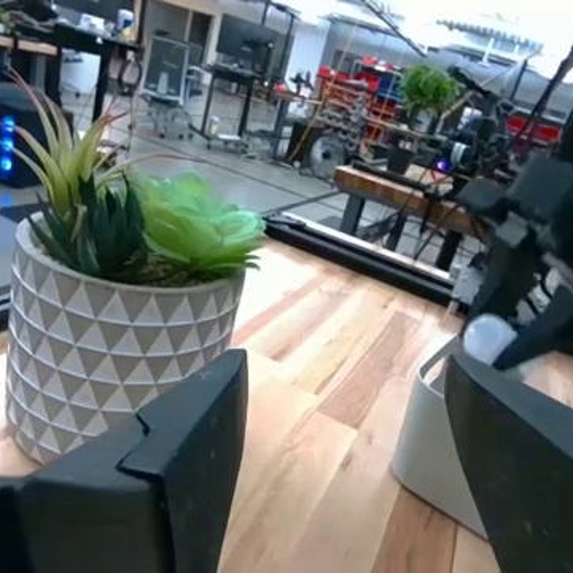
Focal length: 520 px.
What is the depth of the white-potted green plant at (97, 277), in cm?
27.0
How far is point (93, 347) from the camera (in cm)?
25.8
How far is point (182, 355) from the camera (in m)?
0.280
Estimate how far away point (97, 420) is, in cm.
27.5
